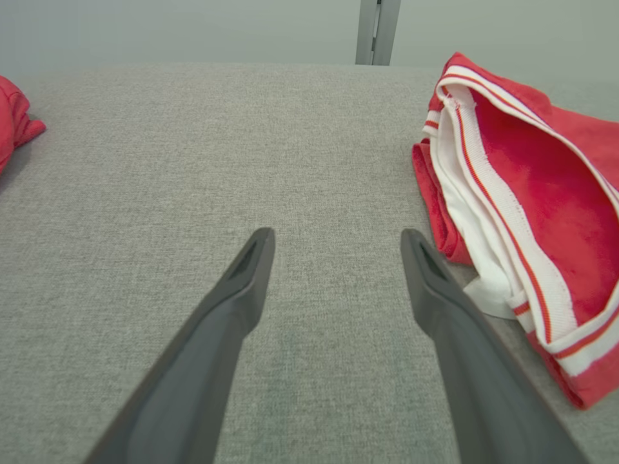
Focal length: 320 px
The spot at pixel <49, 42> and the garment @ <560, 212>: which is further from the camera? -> The spot at pixel <49, 42>
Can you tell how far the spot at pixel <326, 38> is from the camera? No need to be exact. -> About 61 cm
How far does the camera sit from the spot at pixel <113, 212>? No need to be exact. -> About 19 cm
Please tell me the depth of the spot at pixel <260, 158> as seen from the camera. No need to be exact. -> About 22 cm
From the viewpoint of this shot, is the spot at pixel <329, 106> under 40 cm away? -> Yep
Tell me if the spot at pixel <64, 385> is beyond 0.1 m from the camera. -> Yep
